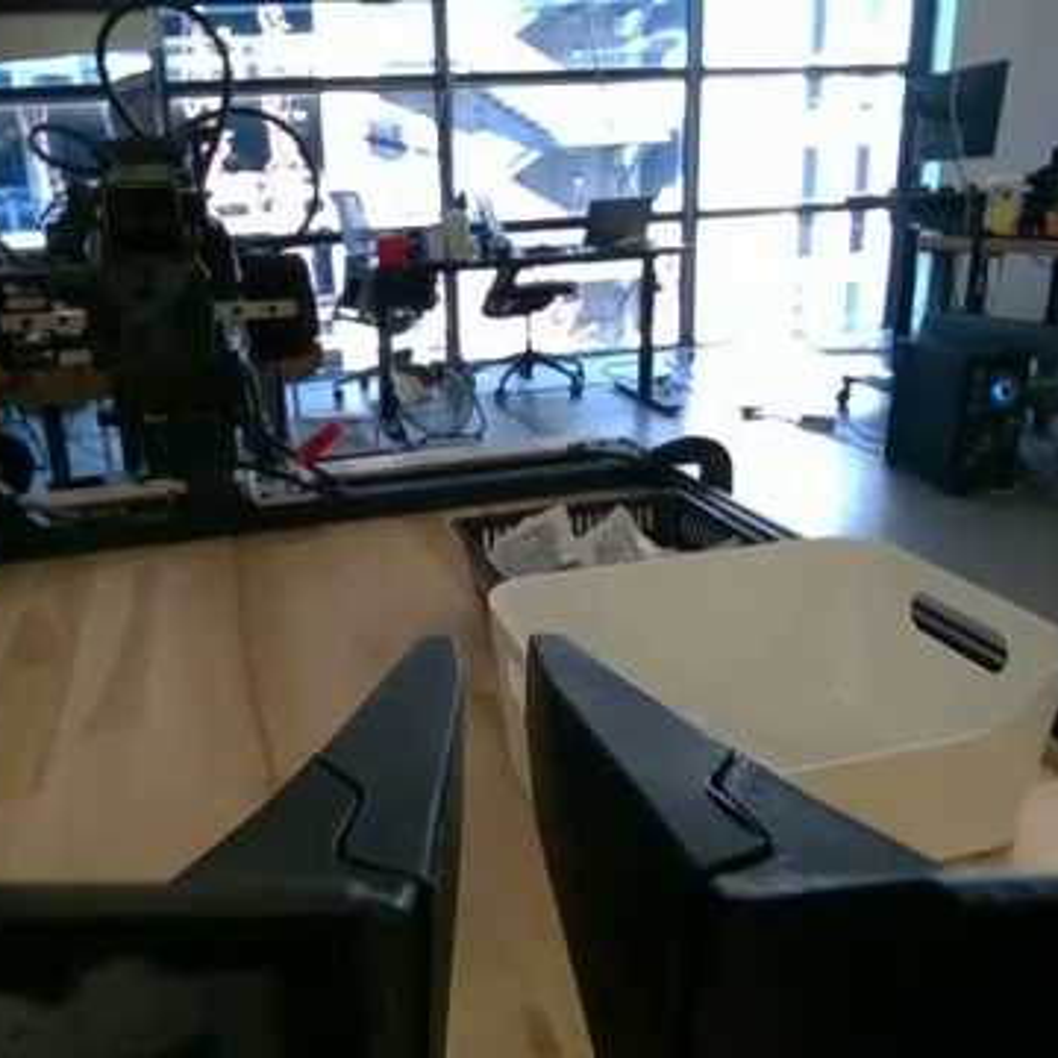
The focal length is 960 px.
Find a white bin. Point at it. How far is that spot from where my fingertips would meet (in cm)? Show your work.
Where the fingertips would meet: at (515, 691), depth ≈ 10.9 cm
White bin: at (768, 636), depth ≈ 45.8 cm
Forward = object depth − fingertip depth = 45.8 − 10.9 = 34.9 cm
Right of the fingertips ≈ 15.5 cm
Down from the fingertips ≈ 3.3 cm
Straight-line distance = √(forward² + right² + down²) = √(34.9² + 15.5² + 3.3²) = 38.3 cm
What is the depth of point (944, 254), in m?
3.722
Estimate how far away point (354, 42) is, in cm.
426.0
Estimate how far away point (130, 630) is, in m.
0.581
